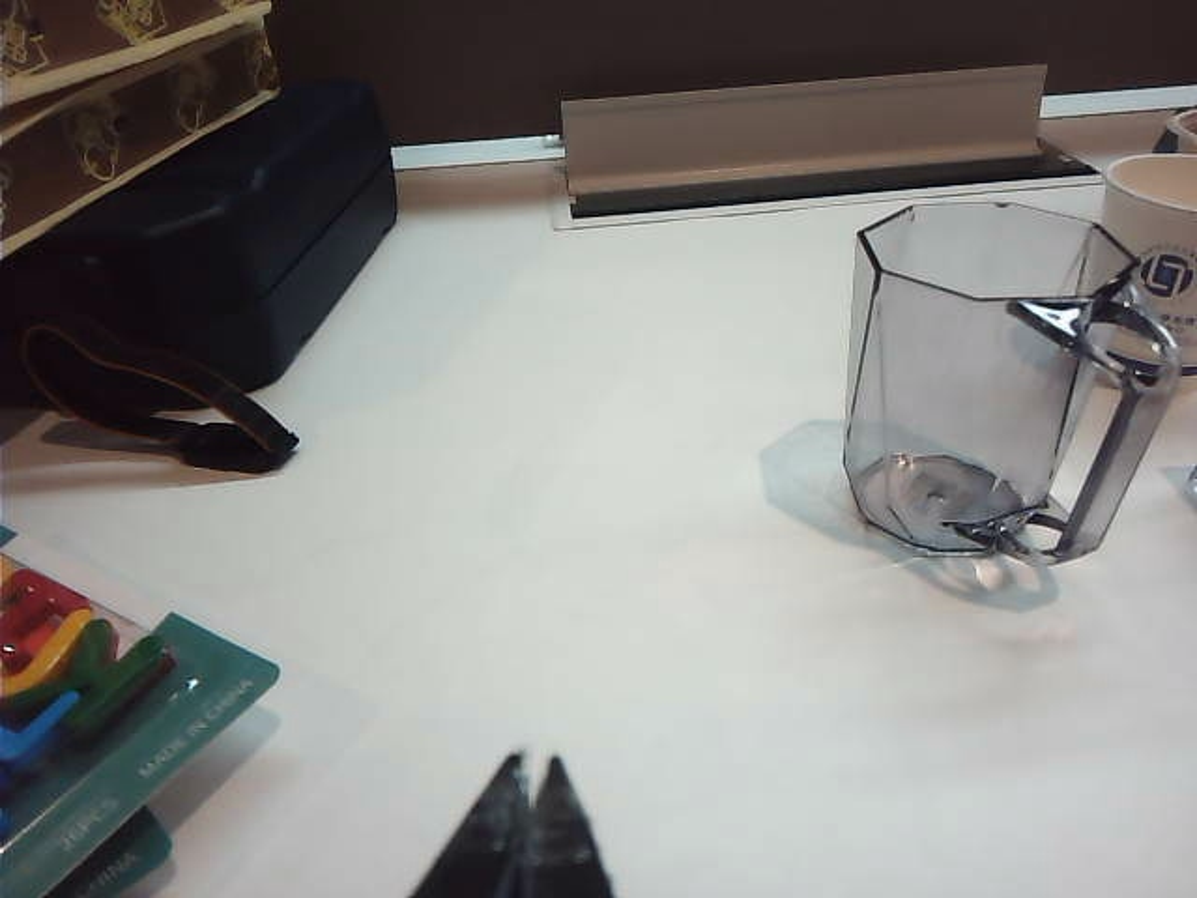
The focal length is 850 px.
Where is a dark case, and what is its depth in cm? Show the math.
Position in the image: (221, 257)
Endpoints: (145, 175), (269, 382)
Span in pixels = √((269 - 145)² + (382 - 175)²) = 241 px
Physical span ≈ 11.0 cm
Depth = focal length × physical span / span in pixels = 850 × 11.0 / 241 = 38.8 cm
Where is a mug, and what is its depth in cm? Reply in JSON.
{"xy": [986, 304], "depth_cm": 23.5}
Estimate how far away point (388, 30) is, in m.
0.624
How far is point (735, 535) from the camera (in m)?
0.315
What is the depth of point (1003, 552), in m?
0.274
